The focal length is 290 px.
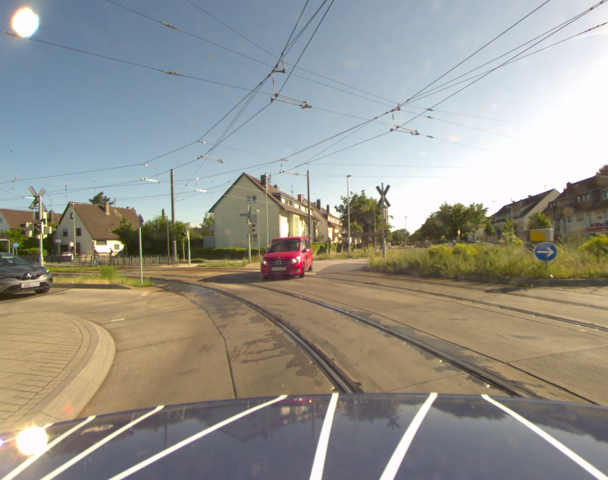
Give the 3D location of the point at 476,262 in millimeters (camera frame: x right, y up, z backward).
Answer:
(6607, -861, -10403)

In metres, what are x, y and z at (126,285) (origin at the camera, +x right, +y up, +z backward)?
(-7.79, -2.03, -13.90)

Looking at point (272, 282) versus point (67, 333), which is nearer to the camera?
point (67, 333)

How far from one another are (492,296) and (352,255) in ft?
74.7

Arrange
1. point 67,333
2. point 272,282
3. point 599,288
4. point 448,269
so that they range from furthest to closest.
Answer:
point 272,282
point 448,269
point 599,288
point 67,333

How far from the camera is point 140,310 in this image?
8578 millimetres

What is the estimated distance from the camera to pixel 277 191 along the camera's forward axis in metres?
49.8

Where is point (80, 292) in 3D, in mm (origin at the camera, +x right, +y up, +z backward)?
(-8926, -2144, -12846)

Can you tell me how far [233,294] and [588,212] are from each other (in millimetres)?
50266

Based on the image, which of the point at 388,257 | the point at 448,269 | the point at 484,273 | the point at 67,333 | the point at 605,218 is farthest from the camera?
the point at 605,218

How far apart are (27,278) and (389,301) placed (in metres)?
12.3

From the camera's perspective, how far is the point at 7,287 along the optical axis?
1067cm

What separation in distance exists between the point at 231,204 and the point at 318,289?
35.5m

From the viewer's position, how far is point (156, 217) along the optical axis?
42.7 meters

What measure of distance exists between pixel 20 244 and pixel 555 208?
270 ft

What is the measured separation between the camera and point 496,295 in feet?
24.0

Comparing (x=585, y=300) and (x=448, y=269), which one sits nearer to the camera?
(x=585, y=300)

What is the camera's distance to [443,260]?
38.7ft

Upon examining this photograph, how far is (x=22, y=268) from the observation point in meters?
11.8

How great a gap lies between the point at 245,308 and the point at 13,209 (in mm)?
77224

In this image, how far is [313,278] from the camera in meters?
13.7

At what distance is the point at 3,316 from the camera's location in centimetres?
808

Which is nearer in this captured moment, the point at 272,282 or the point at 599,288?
the point at 599,288
